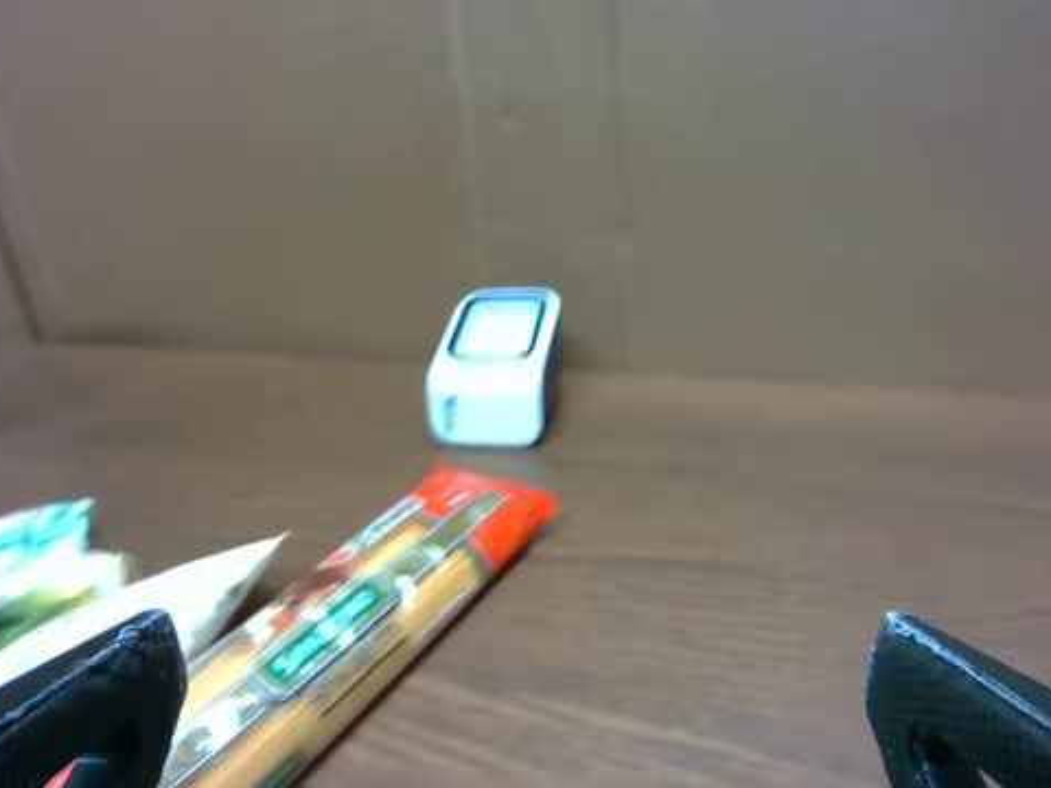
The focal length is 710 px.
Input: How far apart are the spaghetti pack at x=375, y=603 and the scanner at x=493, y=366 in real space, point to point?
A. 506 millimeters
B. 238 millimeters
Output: B
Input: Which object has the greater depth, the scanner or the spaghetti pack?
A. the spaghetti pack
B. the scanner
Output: B
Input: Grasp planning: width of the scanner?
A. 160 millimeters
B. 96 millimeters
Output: B
